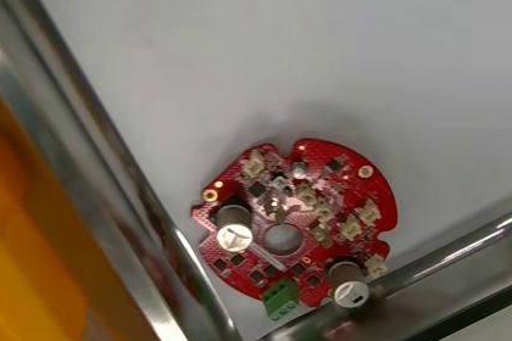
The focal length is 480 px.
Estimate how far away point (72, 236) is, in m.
0.21
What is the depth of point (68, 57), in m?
0.19
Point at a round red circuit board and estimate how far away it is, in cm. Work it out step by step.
Pixel: (294, 218)
Edge pixels: (210, 269), (380, 173)
Size in pixels = √((380 - 210)² + (269 - 173)²) = 195 px
Actual size ≈ 9.0 cm
Distance from the camera = focal length × actual size / size in pixels = 480 × 9.0 / 195 = 22.2 cm
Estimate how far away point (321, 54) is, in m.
0.21
